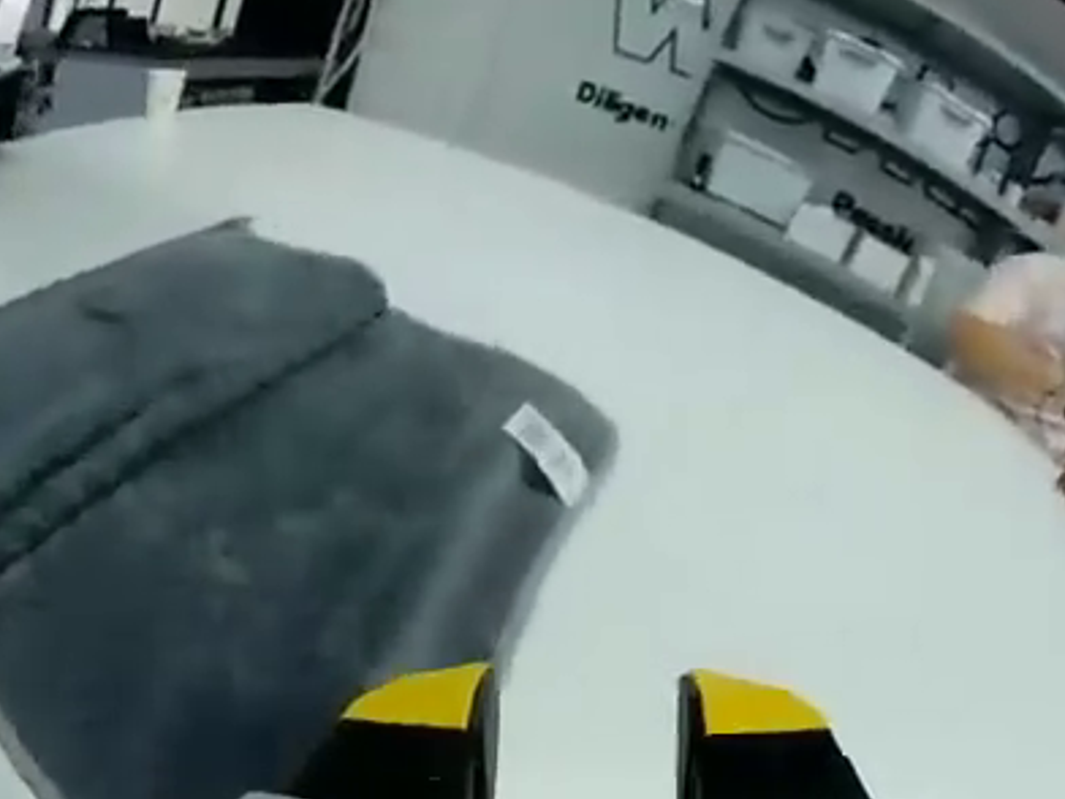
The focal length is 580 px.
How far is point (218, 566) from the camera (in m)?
0.179
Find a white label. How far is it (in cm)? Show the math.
Pixel: (528, 428)
Endpoints: (516, 411), (582, 493)
Apparent size = sqrt((582 - 516)^2 + (493 - 411)^2) = 105 px
Real size ≈ 5.4 cm
Depth = focal length * real size / apparent size = 580 * 5.4 / 105 = 29.8 cm
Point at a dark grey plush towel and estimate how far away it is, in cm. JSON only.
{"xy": [196, 493], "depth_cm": 20.0}
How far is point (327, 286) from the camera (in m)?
0.340
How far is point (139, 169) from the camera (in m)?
0.481
